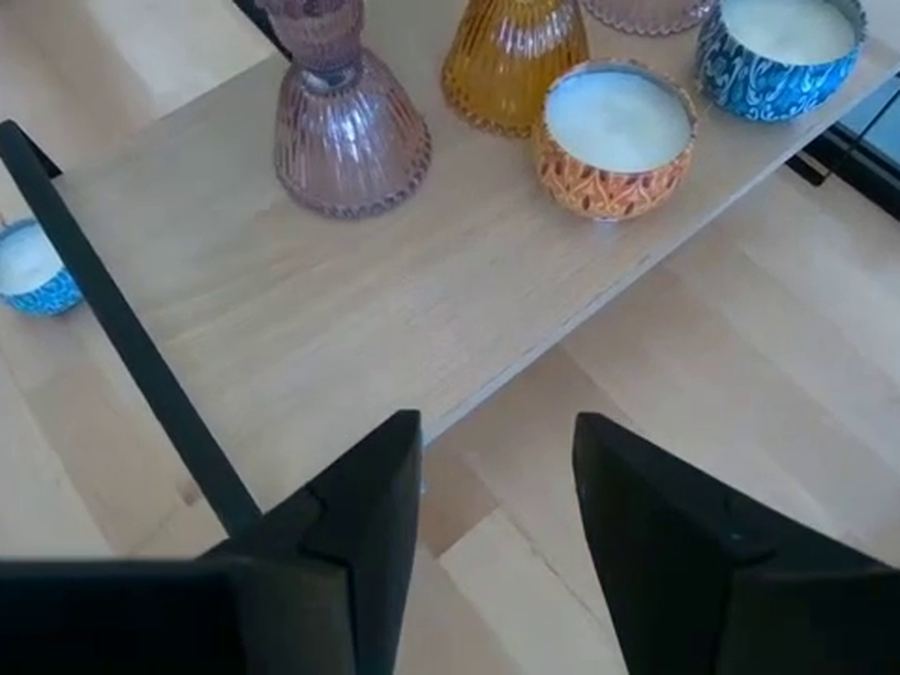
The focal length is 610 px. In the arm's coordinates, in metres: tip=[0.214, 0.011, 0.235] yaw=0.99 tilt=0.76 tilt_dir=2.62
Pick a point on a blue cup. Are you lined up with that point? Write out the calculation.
Blue cup: pixel (780, 45)
Going straight down, the gripper lands at: (493, 549)
Offset right in the picture ≈ 0.118 m
Offset up in the picture ≈ 0.178 m
Picture right, in the arm's axes = (cos(yaw), sin(yaw)) = (cos(0.99), sin(0.99)) = (0.549, 0.836)
Picture up, in the arm's axes = (-sin(yaw), cos(yaw)) = (-0.836, 0.549)
Move = offset right * picture right + offset up * picture up = 0.118 * (0.549, 0.836) + 0.178 * (-0.836, 0.549) = (-0.084, 0.196) m
Goal = tip + move = (0.214, 0.011) + (-0.084, 0.196) = (0.130, 0.207) m
Length of the move = sqrt((-0.084)^2 + 0.196^2) = 0.213 m
Lined up (within 0.02 m)? 0.213 >= 0.02, so no
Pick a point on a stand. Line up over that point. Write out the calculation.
Stand: pixel (319, 321)
Going straight down, the gripper lands at: (493, 549)
Offset right in the picture ≈ -0.067 m
Offset up in the picture ≈ 0.073 m
Picture right, in the arm's axes = (cos(yaw), sin(yaw)) = (cos(0.99), sin(0.99)) = (0.549, 0.836)
Picture up, in the arm's axes = (-sin(yaw), cos(yaw)) = (-0.836, 0.549)
Move = offset right * picture right + offset up * picture up = -0.067 * (0.549, 0.836) + 0.073 * (-0.836, 0.549) = (-0.098, -0.016) m
Goal = tip + move = (0.214, 0.011) + (-0.098, -0.016) = (0.116, -0.005) m
Length of the move = sqrt((-0.098)^2 + (-0.016)^2) = 0.099 m
Lined up to begin with (within 0.02 m)? 0.099 >= 0.02, so no
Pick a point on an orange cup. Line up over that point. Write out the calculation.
Orange cup: pixel (617, 137)
Going straight down, the gripper lands at: (493, 549)
Offset right in the picture ≈ 0.048 m
Offset up in the picture ≈ 0.133 m
Picture right, in the arm's axes = (cos(yaw), sin(yaw)) = (cos(0.99), sin(0.99)) = (0.549, 0.836)
Picture up, in the arm's axes = (-sin(yaw), cos(yaw)) = (-0.836, 0.549)
Move = offset right * picture right + offset up * picture up = 0.048 * (0.549, 0.836) + 0.133 * (-0.836, 0.549) = (-0.085, 0.113) m
Goal = tip + move = (0.214, 0.011) + (-0.085, 0.113) = (0.129, 0.124) m
Length of the move = sqrt((-0.085)^2 + 0.113^2) = 0.141 m
Lined up to begin with (within 0.02 m)? 0.141 >= 0.02, so no
